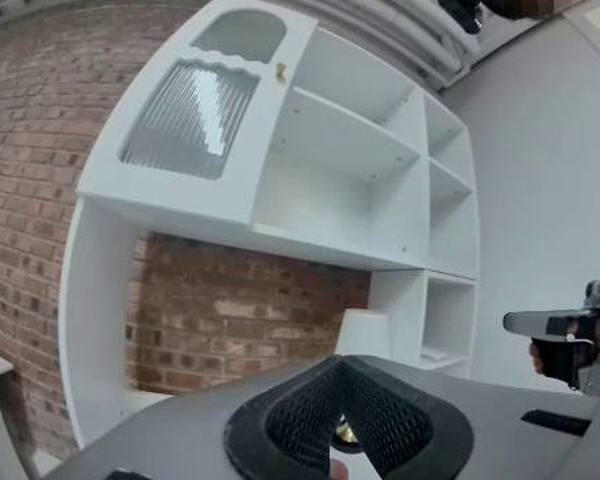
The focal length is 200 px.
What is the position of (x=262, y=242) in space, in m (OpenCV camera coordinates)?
(-0.077, 0.005, 0.428)

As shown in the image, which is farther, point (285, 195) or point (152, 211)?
point (285, 195)

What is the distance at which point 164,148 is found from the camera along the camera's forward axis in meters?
0.306

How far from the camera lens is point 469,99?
2.986 ft

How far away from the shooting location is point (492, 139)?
75.4cm

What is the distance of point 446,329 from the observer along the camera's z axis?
56.4 cm

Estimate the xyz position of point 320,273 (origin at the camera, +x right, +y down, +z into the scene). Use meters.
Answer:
(0.070, 0.115, 0.689)

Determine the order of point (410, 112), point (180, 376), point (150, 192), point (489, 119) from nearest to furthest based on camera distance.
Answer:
point (150, 192) < point (180, 376) < point (410, 112) < point (489, 119)

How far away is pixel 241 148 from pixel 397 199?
1.521 ft

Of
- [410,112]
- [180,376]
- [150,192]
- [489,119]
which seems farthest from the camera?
[489,119]

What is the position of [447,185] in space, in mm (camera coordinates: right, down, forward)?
(514, -203, 600)

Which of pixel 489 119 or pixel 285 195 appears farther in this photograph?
pixel 489 119

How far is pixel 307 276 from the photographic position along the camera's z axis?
675mm

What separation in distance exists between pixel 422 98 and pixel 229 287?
900 millimetres

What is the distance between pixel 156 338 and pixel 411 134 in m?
1.004

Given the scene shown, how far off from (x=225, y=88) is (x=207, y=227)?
26.9cm

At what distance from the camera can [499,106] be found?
2.326ft

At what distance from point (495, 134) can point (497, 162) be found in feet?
0.609

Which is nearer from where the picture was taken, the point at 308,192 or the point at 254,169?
the point at 254,169

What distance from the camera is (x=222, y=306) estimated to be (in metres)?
0.590

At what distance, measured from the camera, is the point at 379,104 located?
0.692 m

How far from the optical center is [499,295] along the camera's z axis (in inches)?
24.54

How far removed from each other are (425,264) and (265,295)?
18.48 inches
